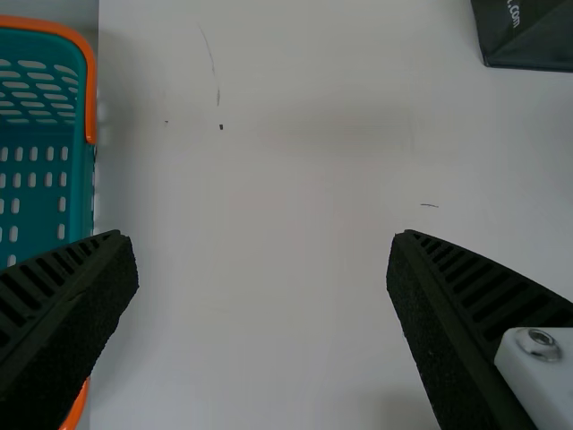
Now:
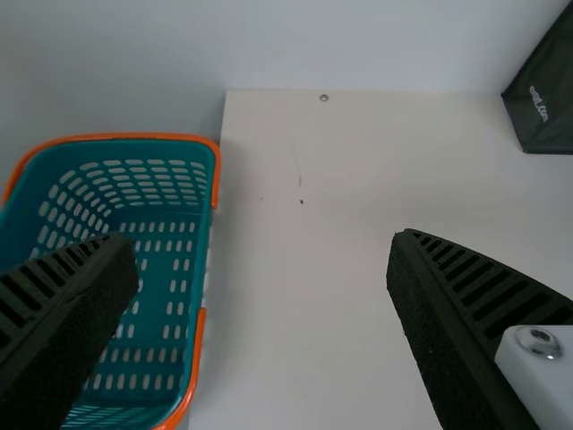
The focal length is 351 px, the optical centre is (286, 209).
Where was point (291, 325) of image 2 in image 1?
[212, 287]
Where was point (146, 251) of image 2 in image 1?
[16, 187]
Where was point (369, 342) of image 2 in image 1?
[305, 298]
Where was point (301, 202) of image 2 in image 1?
[220, 127]
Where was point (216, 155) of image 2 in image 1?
[86, 56]
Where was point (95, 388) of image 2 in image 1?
out of view
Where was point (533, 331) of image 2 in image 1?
on the gripper
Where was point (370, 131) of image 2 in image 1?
[309, 27]
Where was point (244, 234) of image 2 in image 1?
[145, 171]
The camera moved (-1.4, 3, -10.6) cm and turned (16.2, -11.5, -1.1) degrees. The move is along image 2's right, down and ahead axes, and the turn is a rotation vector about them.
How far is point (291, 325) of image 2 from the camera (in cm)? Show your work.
Same point in image 1: (212, 287)
Lens distortion: small
Corrected for the turn = (212, 287) rotated by (-16.2, 11.5, 1.1) degrees = (277, 397)
Parallax in y = 397 - 325 = 72 px
Pixels from centre = 397 - 209 = 188 px
Depth = (focal length × move down - pixels from centre × move ahead) / parallax = (351 × 3 - 188 × (-10.6)) / 72 = (1053 - (-1992.8)) / 72 = 3045.8 / 72 = 42.3 cm
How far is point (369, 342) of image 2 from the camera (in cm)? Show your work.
Same point in image 1: (305, 298)
Lens distortion: small
Corrected for the turn = (305, 298) rotated by (-16.2, 11.5, 1.1) degrees = (382, 422)
Parallax in y = 422 - 342 = 80 px
Pixels from centre = 422 - 209 = 213 px
Depth = (focal length × move down - pixels from centre × move ahead) / parallax = (351 × 3 - 213 × (-10.6)) / 80 = (1053 - (-2257.8)) / 80 = 3310.8 / 80 = 41.4 cm
